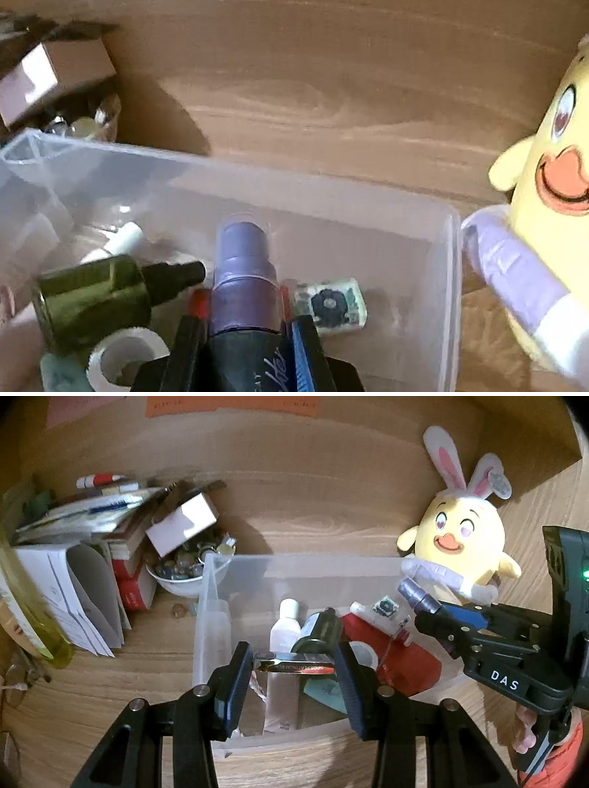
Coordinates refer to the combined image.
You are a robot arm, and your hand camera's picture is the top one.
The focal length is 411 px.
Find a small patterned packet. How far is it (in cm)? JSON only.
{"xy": [333, 306], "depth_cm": 20.3}
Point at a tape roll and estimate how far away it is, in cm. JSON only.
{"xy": [124, 358], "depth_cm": 18.0}
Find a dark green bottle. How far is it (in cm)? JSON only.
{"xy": [90, 306], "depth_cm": 18.0}
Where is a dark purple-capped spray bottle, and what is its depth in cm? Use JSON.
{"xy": [246, 385], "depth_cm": 9.6}
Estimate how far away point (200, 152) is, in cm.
33.7
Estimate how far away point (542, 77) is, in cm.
19.7
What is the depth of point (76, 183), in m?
0.249
